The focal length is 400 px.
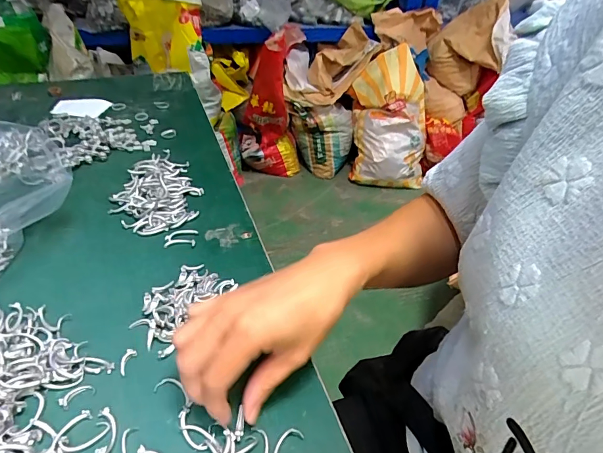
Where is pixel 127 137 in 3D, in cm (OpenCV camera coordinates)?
(-23.0, -11.7, 52.7)

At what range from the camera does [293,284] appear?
265mm

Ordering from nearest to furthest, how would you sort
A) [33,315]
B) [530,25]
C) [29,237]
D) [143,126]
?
[530,25]
[33,315]
[29,237]
[143,126]

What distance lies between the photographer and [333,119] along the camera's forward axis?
183.3cm

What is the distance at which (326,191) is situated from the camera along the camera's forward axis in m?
1.821

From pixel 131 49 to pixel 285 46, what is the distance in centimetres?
60.4

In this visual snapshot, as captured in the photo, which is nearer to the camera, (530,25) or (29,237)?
(530,25)

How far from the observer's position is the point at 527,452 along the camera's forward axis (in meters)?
0.197

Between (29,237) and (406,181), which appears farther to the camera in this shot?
(406,181)

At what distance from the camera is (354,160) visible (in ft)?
6.374

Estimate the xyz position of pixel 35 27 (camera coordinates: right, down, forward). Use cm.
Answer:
(-80.4, -60.1, 120.3)

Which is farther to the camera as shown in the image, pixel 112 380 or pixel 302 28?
pixel 302 28

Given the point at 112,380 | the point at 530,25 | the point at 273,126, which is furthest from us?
the point at 273,126

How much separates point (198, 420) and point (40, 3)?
5.622 ft

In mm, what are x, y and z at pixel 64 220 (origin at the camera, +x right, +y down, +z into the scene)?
(-248, -6, 418)

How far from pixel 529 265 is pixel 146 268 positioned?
31.1cm

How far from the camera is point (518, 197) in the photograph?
0.721 ft

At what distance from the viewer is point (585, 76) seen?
0.646 ft

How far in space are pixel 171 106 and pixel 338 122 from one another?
132.1 cm

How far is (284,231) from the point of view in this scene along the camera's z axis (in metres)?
1.614

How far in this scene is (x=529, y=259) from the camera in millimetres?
207

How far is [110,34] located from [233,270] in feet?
4.800
